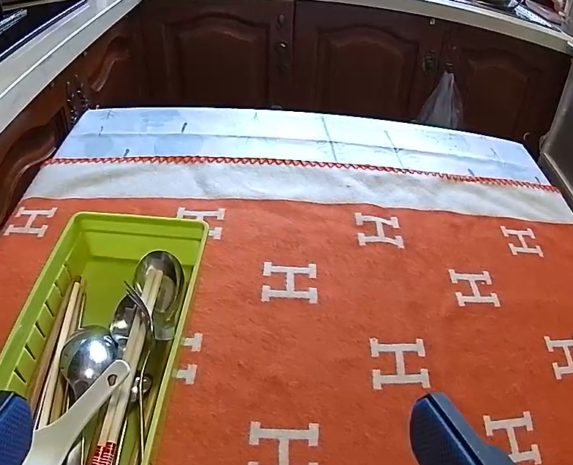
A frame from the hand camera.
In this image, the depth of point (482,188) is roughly 0.519 metres.
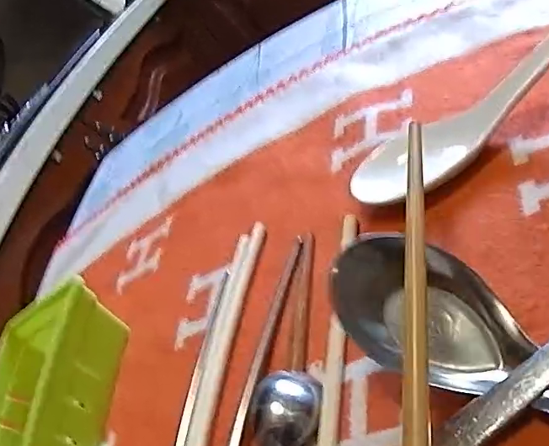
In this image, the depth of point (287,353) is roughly 0.196 metres.
